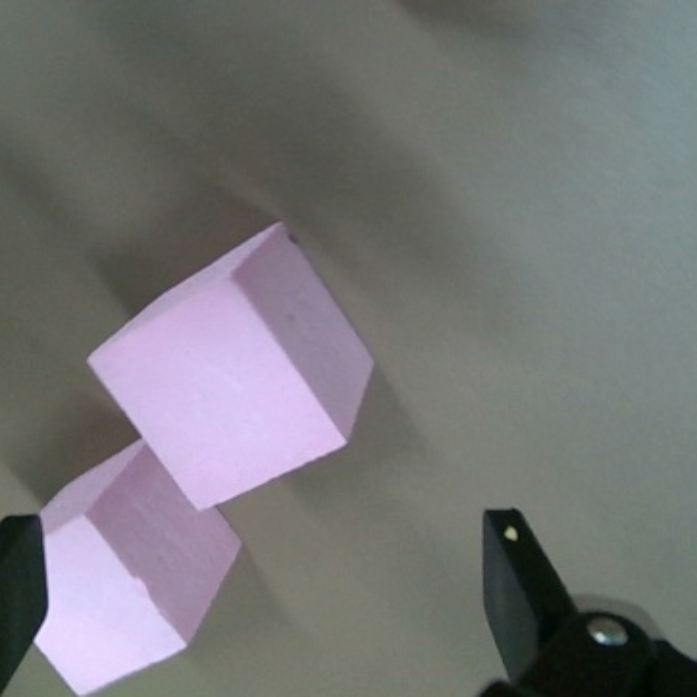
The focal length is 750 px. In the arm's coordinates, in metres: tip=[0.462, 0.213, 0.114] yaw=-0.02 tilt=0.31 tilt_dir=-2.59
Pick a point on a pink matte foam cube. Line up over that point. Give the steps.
Pink matte foam cube: at (239, 372)
Spot straight below the gripper: (338, 376)
Offset right in the image ≈ -0.027 m
Offset up in the image ≈ 0.004 m
Image right, in the arm's axes = (cos(yaw), sin(yaw)) = (cos(-0.02), sin(-0.02)) = (1.000, -0.020)
Image up, in the arm's axes = (-sin(yaw), cos(yaw)) = (0.020, 1.000)
Move = offset right × image right + offset up × image up = -0.027 × (1.000, -0.020) + 0.004 × (0.020, 1.000) = (-0.027, 0.005) m
New position = tip + move = (0.462, 0.213) + (-0.027, 0.005) = (0.435, 0.218) m
Distance to move = √((-0.027)² + 0.005²) = 0.027 m
Lined up before the move (within 0.02 m)? 0.027 ≥ 0.02, so no
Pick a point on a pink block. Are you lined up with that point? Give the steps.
Pink block: at (137, 559)
Spot straight below the gripper: (338, 376)
Offset right in the image ≈ -0.071 m
Offset up in the image ≈ -0.076 m
Image right, in the arm's axes = (cos(yaw), sin(yaw)) = (cos(-0.02), sin(-0.02)) = (1.000, -0.020)
Image up, in the arm's axes = (-sin(yaw), cos(yaw)) = (0.020, 1.000)
Move = offset right × image right + offset up × image up = -0.071 × (1.000, -0.020) + (-0.076) × (0.020, 1.000) = (-0.073, -0.075) m
New position = tip + move = (0.462, 0.213) + (-0.073, -0.075) = (0.389, 0.138) m
Distance to move = √((-0.073)² + (-0.075)²) = 0.105 m
Lined up (within 0.02 m)? 0.105 ≥ 0.02, so no
